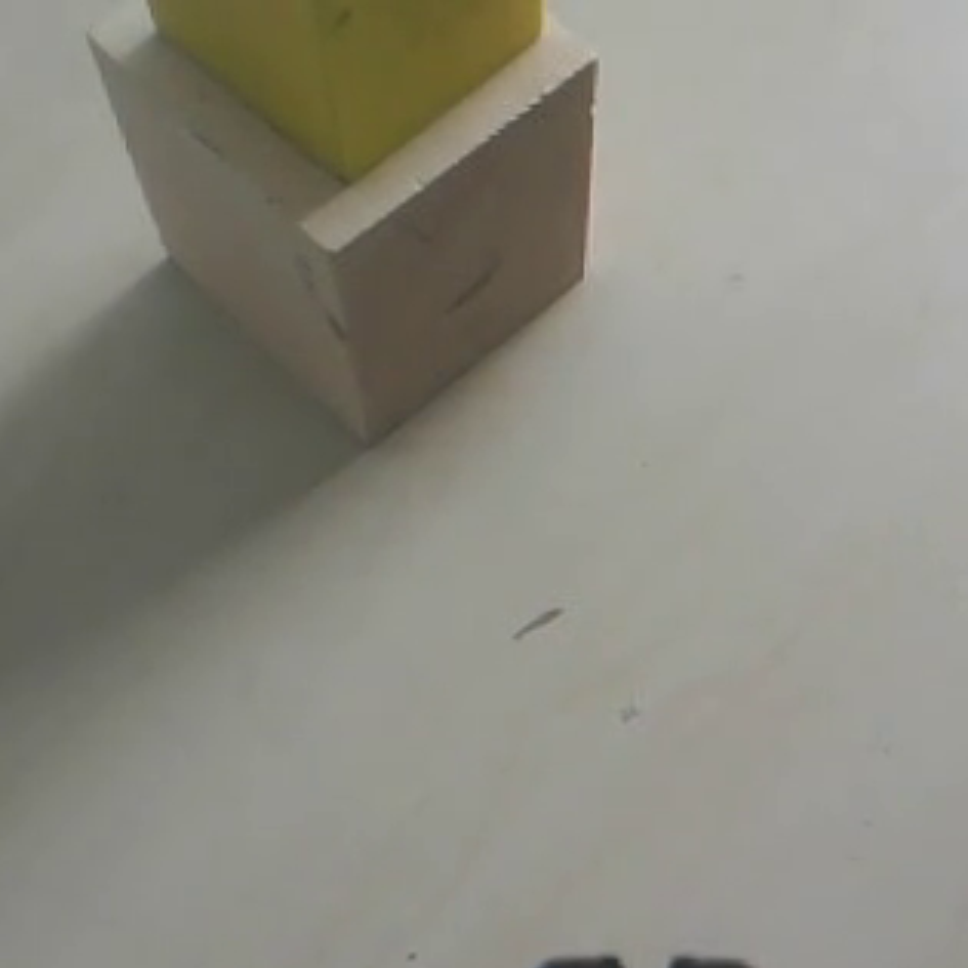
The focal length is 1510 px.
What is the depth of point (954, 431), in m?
0.400
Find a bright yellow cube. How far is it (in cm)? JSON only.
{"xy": [348, 75], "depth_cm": 29.4}
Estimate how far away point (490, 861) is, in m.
0.349
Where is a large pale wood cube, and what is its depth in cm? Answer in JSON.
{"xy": [382, 284], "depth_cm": 33.4}
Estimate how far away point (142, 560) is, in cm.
37.0
